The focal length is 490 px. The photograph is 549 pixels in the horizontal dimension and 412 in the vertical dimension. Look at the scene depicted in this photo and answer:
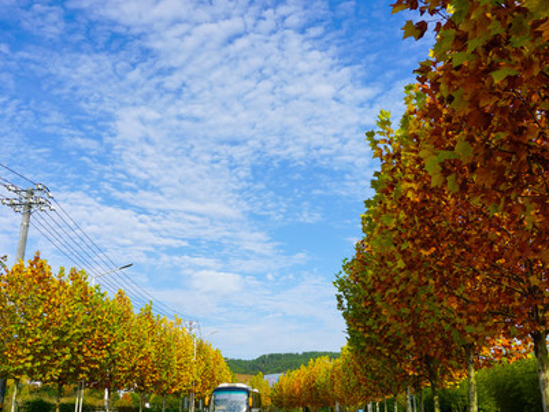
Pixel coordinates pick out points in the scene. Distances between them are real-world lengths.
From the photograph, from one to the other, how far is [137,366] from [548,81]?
3499cm

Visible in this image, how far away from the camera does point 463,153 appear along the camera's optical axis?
3.33 metres

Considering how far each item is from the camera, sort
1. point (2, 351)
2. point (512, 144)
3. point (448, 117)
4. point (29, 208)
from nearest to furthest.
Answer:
point (512, 144) < point (448, 117) < point (2, 351) < point (29, 208)

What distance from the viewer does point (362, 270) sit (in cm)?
1931

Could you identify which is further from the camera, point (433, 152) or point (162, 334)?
point (162, 334)

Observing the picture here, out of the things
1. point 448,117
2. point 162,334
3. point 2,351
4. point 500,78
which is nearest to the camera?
point 500,78

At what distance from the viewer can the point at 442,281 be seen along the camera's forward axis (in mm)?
8844

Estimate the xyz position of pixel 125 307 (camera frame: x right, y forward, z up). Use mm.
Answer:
(-11230, 35915, -7626)

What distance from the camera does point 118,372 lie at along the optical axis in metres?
31.8

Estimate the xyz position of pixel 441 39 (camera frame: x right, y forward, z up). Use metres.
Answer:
(1.04, 3.11, 1.04)

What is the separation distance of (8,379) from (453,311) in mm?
22262

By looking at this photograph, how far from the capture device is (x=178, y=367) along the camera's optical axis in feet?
140

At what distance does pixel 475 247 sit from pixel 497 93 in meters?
5.39

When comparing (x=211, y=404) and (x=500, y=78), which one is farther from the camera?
(x=211, y=404)

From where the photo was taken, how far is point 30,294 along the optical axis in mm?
23033

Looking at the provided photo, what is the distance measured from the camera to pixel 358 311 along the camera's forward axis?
920 inches

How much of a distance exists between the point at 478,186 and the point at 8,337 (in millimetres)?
22458

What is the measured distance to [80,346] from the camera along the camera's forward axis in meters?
26.2

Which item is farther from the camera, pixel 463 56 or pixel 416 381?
pixel 416 381

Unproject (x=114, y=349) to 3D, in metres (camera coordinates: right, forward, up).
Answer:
(-10.12, 30.07, -9.08)

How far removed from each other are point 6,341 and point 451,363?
18950mm

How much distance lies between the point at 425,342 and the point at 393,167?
28.2 ft

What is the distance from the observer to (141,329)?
36.2 m
